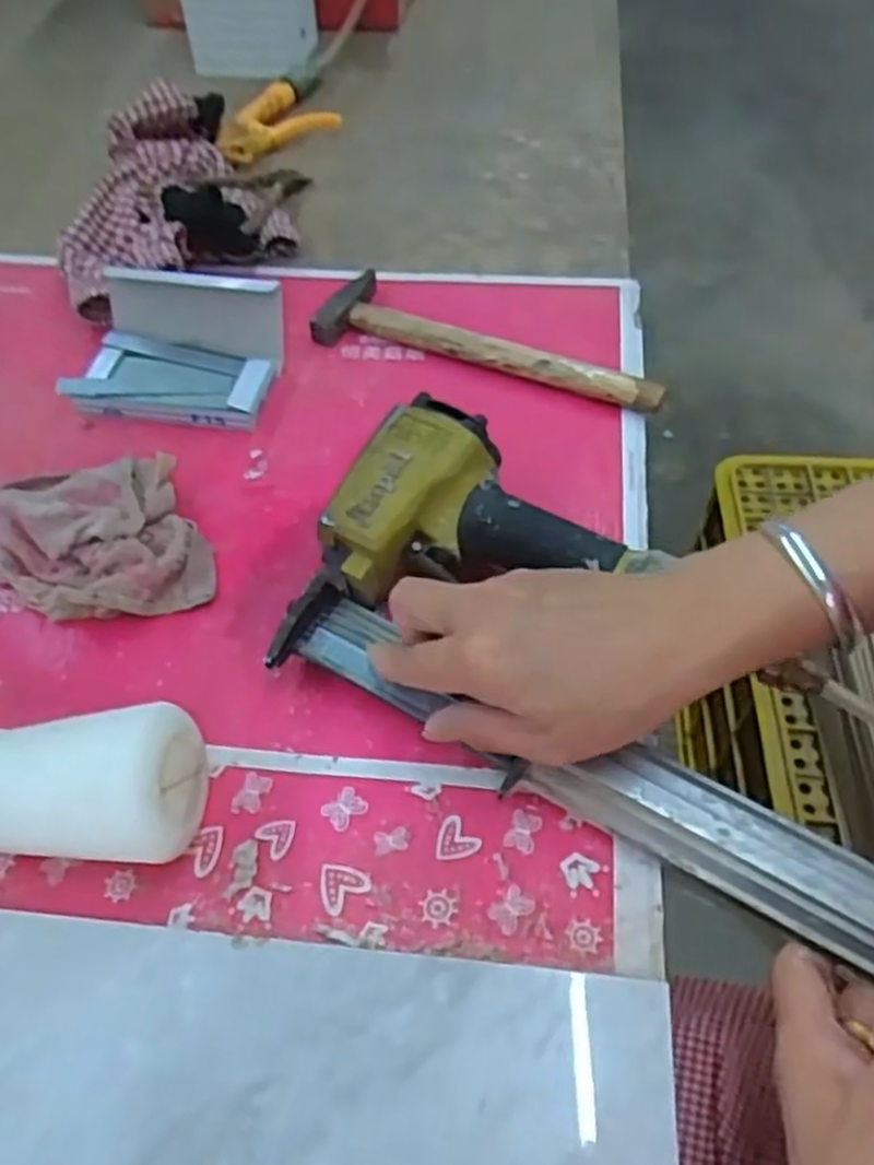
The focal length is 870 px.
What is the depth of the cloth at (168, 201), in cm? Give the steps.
Opposite edges: (61, 234), (297, 233)
Physical span ~ 18.4 cm
Span in the image = sqrt((297 - 61)**2 + (234 - 233)**2) = 236 px
Depth = focal length * physical span / span in the image = 870 * 18.4 / 236 = 67.8 cm
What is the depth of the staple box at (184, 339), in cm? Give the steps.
Opposite edges: (61, 377), (275, 376)
Physical span ~ 14.2 cm
Span in the image = sqrt((275 - 61)**2 + (377 - 376)**2) = 214 px
Depth = focal length * physical span / span in the image = 870 * 14.2 / 214 = 57.7 cm
